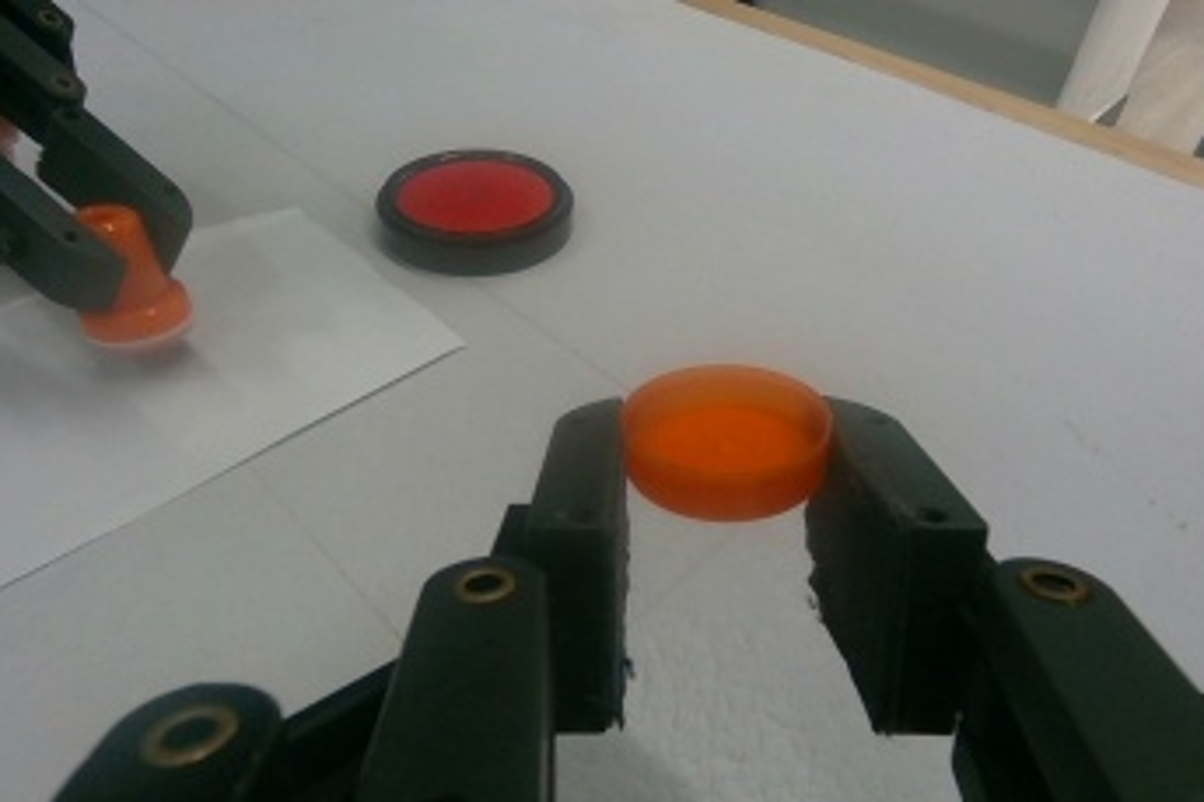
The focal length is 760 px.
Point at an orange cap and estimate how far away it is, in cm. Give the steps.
Position in the image: (145, 320)
Edges: (133, 210), (137, 347)
Span in the image = √((137 - 133)² + (347 - 210)²) = 137 px
Physical span ≈ 3.5 cm
Depth = focal length · physical span / span in the image = 760 · 3.5 / 137 = 19.4 cm
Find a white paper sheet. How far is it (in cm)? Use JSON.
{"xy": [68, 432], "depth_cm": 19.4}
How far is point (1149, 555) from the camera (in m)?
0.190
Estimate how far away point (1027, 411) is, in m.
0.226
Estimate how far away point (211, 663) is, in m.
0.153
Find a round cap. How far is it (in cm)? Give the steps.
Position in the image: (477, 201)
Edges: (379, 213), (568, 213)
Span in the image = 568 - 379 = 189 px
Physical span ≈ 6.4 cm
Depth = focal length · physical span / span in the image = 760 · 6.4 / 189 = 25.7 cm
